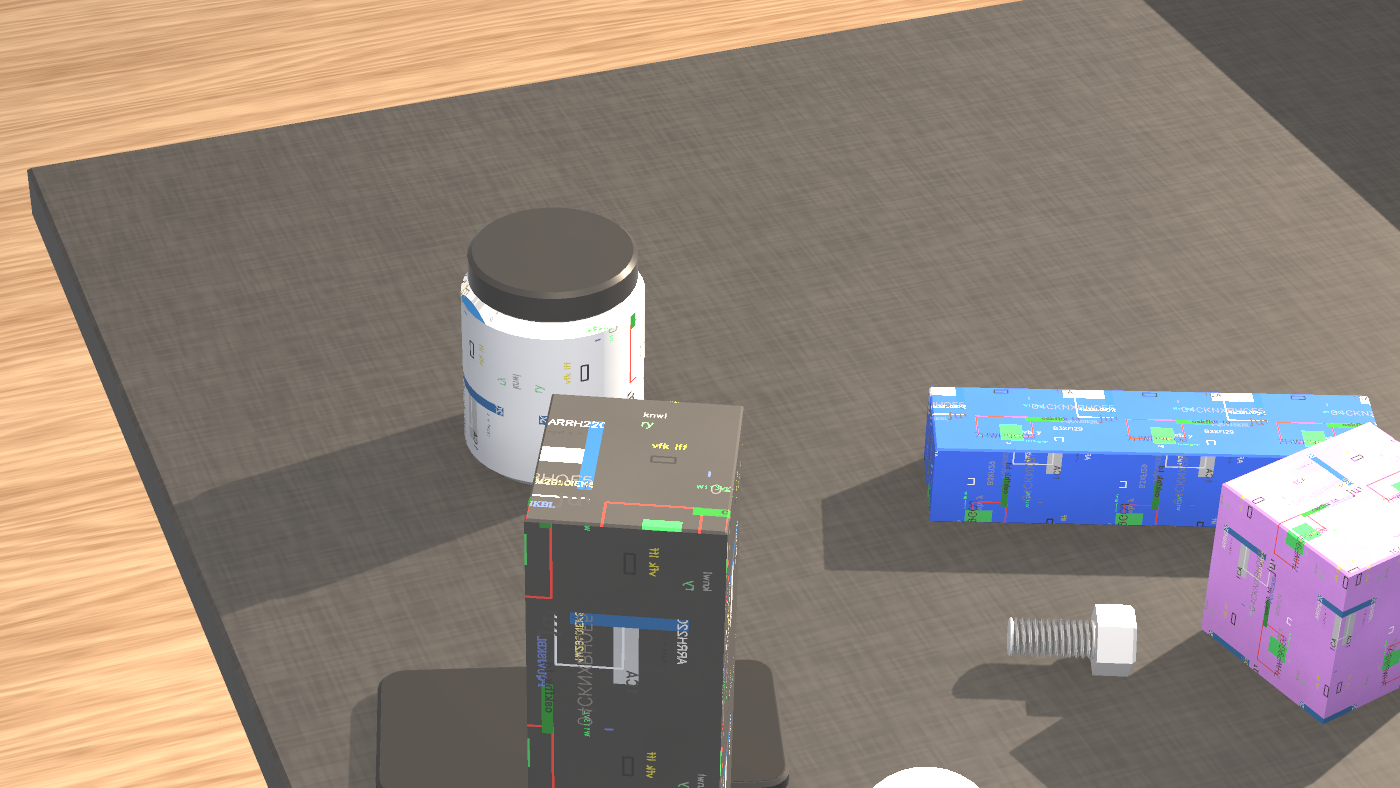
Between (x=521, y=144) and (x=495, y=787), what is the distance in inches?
19.66

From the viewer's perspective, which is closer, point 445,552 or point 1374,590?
point 1374,590

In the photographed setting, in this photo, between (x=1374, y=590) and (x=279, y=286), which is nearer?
(x=1374, y=590)

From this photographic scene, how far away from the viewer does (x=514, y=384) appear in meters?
1.27

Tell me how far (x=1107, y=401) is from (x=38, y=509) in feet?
4.07

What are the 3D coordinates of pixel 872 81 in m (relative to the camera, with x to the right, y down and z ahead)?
(0.092, -0.166, 1.614)

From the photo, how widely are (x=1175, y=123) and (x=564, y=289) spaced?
0.46 meters

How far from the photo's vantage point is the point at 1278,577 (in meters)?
1.18

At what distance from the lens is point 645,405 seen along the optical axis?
1016mm

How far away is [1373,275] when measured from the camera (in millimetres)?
1462

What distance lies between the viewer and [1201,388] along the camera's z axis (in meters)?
1.38

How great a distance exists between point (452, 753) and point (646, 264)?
1.223 ft

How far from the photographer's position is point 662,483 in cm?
97.9

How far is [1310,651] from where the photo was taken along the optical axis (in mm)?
1177

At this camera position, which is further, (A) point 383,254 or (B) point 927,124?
(B) point 927,124

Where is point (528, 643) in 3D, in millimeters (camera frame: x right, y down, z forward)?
(-56, 82, 990)

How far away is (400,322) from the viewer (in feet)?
4.63
